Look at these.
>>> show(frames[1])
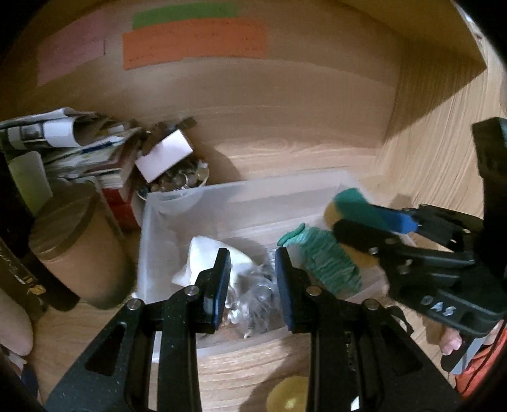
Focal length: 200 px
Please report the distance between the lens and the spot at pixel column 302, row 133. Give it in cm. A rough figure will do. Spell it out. Thirty-two centimetres.
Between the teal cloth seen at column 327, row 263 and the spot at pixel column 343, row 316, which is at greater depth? The teal cloth seen at column 327, row 263.
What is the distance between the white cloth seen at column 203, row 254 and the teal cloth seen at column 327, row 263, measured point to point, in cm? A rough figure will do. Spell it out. Twelve centimetres.
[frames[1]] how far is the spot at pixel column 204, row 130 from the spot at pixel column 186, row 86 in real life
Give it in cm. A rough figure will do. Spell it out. Eight centimetres.
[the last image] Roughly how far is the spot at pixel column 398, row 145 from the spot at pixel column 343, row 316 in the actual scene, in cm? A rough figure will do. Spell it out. Forty-three centimetres.
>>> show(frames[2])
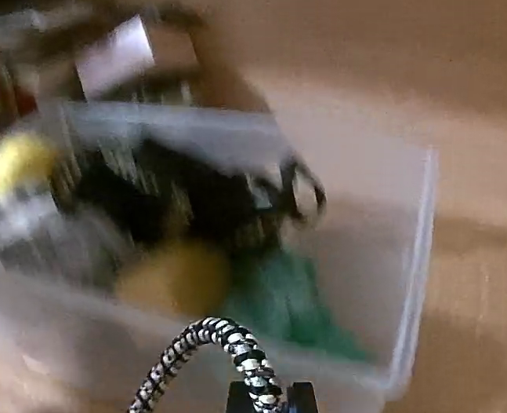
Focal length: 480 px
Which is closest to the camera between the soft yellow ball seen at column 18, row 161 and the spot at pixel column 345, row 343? The spot at pixel column 345, row 343.
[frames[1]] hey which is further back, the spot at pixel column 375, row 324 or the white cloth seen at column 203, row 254 The white cloth seen at column 203, row 254.
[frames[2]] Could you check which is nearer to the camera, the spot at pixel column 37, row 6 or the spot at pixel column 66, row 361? The spot at pixel column 66, row 361.
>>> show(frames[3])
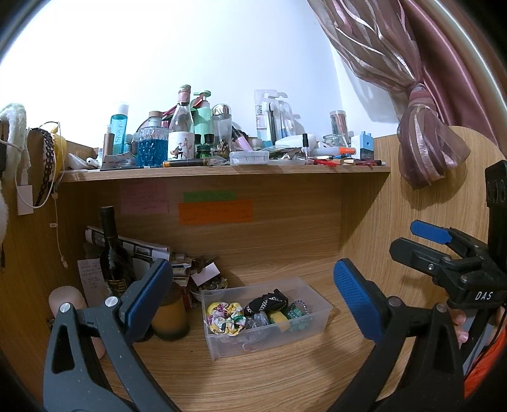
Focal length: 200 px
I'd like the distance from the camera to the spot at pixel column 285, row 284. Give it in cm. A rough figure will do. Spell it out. Forty-seven centimetres.
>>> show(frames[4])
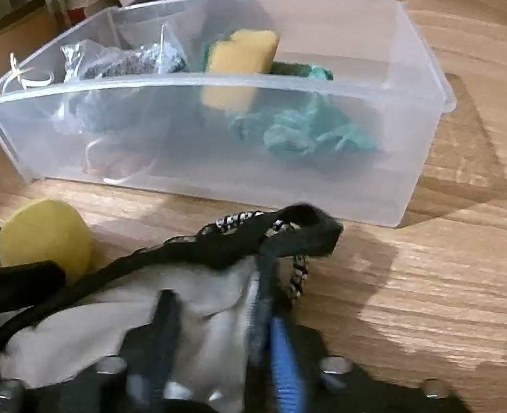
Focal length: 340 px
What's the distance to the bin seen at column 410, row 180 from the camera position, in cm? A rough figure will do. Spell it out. Thirteen centimetres.
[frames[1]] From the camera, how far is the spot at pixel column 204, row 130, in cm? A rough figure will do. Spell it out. Twenty-seven centimetres.
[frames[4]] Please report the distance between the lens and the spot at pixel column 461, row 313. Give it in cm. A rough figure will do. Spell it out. Twelve centimetres.
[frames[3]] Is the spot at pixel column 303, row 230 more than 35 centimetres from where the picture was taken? Yes.
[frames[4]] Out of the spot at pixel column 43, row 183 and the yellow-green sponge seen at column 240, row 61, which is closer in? The yellow-green sponge seen at column 240, row 61.
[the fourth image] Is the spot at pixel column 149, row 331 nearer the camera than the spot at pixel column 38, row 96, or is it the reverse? The spot at pixel column 149, row 331.
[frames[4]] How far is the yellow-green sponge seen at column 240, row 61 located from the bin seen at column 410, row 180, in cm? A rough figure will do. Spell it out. Nine centimetres.
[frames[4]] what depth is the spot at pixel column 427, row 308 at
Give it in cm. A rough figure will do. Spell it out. Twelve centimetres.
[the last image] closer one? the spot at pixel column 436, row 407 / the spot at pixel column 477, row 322 The spot at pixel column 436, row 407.
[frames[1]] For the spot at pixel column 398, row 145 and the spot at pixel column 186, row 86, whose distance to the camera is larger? The spot at pixel column 398, row 145.
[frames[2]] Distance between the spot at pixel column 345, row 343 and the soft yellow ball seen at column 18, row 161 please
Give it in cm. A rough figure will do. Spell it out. Twenty centimetres.
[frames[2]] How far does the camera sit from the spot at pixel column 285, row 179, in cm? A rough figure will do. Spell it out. Twenty-four centimetres.
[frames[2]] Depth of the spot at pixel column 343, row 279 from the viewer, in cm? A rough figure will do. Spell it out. Twenty-six centimetres.
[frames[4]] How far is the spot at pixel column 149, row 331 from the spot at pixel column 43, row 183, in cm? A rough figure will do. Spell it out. Eighteen centimetres.
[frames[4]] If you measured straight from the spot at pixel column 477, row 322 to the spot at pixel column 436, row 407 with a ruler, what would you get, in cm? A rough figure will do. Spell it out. Eight centimetres.
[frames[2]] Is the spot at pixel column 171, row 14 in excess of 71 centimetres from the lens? No.
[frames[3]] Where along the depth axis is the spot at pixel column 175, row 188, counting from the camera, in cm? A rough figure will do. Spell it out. Forty-eight centimetres.
